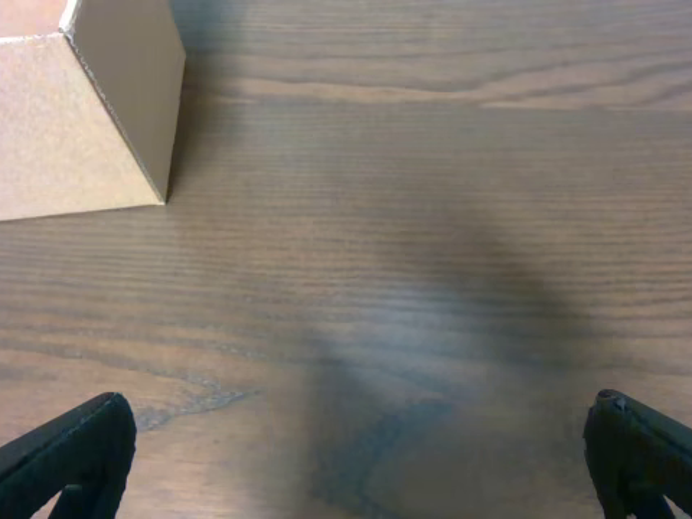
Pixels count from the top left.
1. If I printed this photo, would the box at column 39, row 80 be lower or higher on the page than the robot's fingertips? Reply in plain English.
In the photo, the box at column 39, row 80 appears higher than the robot's fingertips.
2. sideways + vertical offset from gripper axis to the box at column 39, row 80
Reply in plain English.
Aligning the claw with the box at column 39, row 80 in the gripper's frame takes 12.3cm left and 5.9cm up.
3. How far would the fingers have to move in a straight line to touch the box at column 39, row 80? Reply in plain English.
From the end effector fingertips to the box at column 39, row 80 it is 18.1cm.
